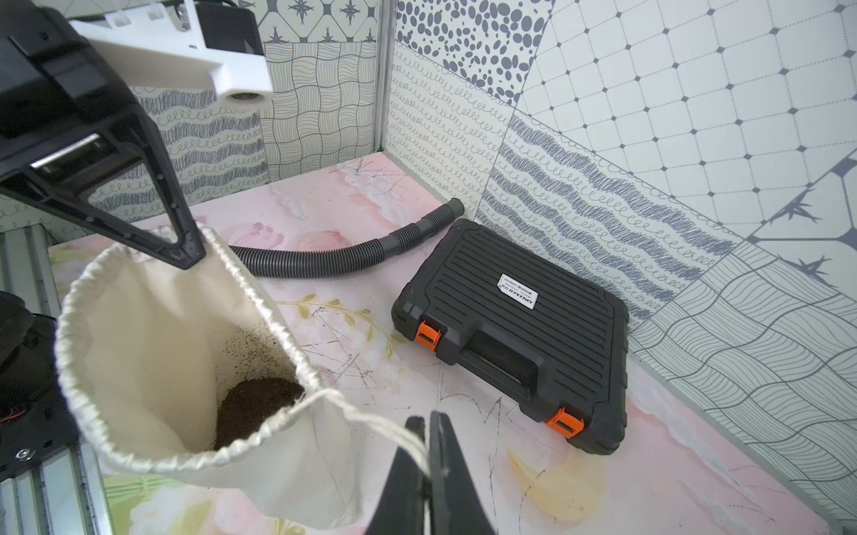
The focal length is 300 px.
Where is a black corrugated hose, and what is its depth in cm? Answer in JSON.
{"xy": [284, 264], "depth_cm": 52.2}
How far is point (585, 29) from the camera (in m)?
0.47
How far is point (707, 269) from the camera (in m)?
0.47
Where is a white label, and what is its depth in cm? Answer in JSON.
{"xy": [510, 286], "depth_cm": 53.6}
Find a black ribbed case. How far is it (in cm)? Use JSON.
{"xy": [549, 353], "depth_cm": 46.0}
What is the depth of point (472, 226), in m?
0.62
